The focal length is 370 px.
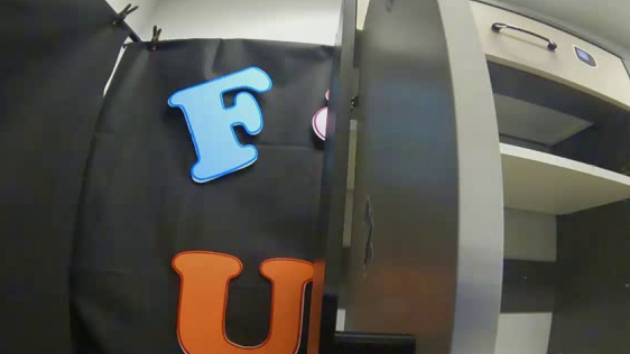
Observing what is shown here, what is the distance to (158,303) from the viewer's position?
2.084ft

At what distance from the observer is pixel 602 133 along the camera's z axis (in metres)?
0.47

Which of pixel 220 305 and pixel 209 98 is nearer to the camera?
pixel 220 305

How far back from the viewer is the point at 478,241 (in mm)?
115

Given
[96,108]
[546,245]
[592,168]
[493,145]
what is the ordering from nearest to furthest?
1. [493,145]
2. [592,168]
3. [546,245]
4. [96,108]

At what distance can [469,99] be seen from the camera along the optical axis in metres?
0.14

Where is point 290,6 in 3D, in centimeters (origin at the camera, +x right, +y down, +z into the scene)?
(-7.6, -61.0, 99.7)

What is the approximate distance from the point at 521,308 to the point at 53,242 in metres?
0.93

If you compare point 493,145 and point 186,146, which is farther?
point 186,146

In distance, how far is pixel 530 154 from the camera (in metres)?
0.34

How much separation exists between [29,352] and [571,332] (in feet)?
3.32

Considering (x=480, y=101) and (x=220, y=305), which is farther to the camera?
(x=220, y=305)

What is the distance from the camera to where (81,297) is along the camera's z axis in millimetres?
615

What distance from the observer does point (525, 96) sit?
0.47 meters

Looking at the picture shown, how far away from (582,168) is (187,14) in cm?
110.7

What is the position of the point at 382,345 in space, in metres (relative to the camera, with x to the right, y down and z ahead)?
(0.028, 0.078, 0.130)

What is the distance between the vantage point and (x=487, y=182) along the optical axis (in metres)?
0.12

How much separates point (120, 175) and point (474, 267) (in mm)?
789

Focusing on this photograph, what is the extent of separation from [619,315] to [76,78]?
114.9 centimetres

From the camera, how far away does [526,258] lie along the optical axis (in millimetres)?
575

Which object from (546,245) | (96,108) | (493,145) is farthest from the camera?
(96,108)

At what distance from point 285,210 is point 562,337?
2.062 ft

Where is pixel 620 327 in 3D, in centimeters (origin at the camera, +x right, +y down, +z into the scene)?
(46.8, 22.2, 34.9)
